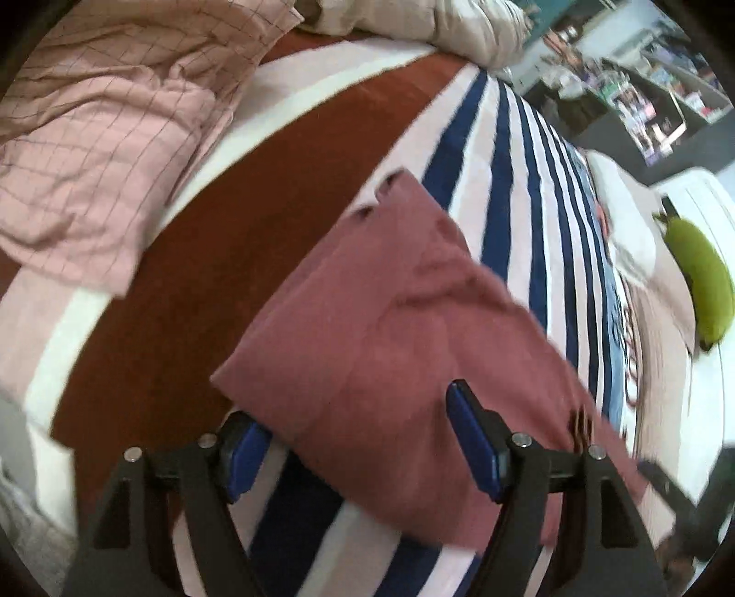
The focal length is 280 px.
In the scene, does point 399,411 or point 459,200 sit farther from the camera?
point 459,200

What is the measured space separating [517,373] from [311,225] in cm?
15.8

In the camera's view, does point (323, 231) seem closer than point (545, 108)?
Yes

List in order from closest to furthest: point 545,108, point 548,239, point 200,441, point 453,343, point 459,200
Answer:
point 200,441, point 453,343, point 459,200, point 548,239, point 545,108

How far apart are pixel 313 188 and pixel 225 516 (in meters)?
0.167

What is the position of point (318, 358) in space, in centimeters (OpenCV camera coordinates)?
(-1.8, 1.9, 10.8)

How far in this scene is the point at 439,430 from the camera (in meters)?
0.125

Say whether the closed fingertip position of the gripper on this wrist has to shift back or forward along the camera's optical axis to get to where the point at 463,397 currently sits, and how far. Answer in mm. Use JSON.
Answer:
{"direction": "back", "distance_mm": 27}

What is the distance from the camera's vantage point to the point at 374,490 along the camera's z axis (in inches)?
4.29

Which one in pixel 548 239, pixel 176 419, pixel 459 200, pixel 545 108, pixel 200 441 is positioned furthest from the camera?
pixel 545 108

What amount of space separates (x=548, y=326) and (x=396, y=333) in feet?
0.605

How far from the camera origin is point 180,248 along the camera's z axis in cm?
11.4

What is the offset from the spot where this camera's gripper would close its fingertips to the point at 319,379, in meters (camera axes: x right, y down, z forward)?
(-0.018, -0.008, -0.024)

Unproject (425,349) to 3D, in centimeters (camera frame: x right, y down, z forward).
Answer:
(2.9, 2.0, 13.7)

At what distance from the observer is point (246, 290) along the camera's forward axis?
12.4 cm

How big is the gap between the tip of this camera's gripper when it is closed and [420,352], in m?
0.031

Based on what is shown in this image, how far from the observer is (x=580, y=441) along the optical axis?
17.4 cm

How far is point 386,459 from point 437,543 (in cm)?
7.5

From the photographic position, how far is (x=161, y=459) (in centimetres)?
6.0

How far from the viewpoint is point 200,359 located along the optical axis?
0.105m

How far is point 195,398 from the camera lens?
0.099 metres

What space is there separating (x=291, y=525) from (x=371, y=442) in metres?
0.056

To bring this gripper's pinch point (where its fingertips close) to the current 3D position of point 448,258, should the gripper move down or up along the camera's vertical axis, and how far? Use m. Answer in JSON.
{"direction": "up", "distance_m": 0.063}

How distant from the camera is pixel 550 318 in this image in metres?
0.232

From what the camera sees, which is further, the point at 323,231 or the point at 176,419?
the point at 323,231

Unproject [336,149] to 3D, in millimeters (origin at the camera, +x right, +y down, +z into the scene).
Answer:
(-21, -116, 180)
